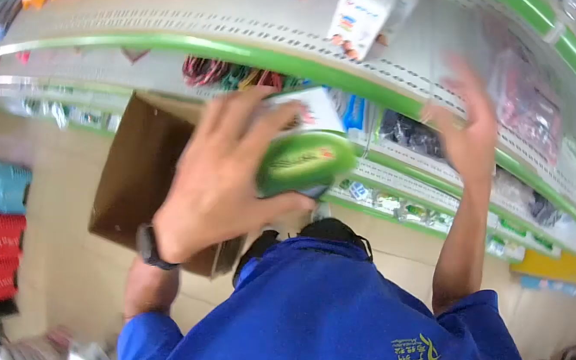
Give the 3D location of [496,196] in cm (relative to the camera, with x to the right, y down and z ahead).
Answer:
(78.6, 4.2, 77.2)

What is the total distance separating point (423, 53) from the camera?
405mm

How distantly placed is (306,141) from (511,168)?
0.479m

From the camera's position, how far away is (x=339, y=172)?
0.827 feet

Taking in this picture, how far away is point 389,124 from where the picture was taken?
668 mm

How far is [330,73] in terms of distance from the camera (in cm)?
39.5

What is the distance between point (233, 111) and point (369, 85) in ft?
0.921

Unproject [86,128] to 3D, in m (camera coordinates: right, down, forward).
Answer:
(-1.550, -0.442, 1.589)

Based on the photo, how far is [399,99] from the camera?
41.6cm

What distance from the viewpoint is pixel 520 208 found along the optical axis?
29.04 inches

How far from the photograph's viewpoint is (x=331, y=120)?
10.27 inches

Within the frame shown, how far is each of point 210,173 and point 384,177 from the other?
1022 mm

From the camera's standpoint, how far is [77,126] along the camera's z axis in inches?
62.42

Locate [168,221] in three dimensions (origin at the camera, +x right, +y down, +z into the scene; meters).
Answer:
(-0.106, 0.035, 0.216)

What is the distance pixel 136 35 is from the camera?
0.387 metres
